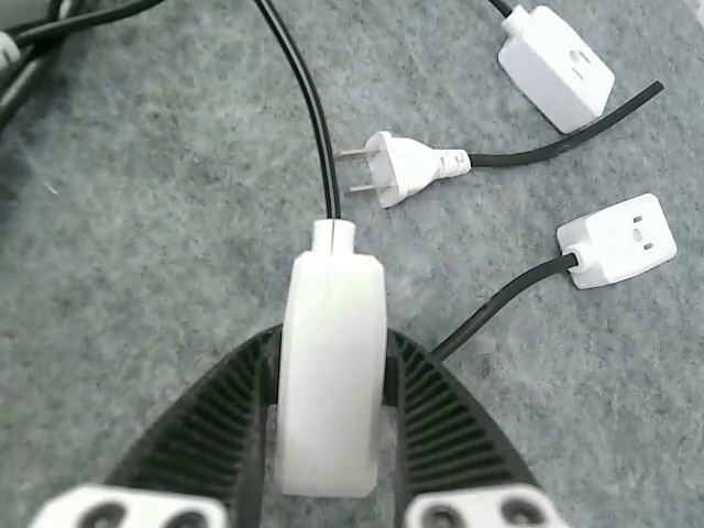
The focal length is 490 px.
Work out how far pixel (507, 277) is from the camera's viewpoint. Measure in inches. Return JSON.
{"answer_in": 7.6}
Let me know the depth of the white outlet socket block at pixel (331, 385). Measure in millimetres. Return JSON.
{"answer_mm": 113}
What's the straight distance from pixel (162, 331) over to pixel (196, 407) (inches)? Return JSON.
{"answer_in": 1.6}
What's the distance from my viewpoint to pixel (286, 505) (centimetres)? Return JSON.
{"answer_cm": 13.4}
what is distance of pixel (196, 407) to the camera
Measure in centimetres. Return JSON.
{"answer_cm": 9.5}
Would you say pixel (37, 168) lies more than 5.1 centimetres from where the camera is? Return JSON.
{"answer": true}
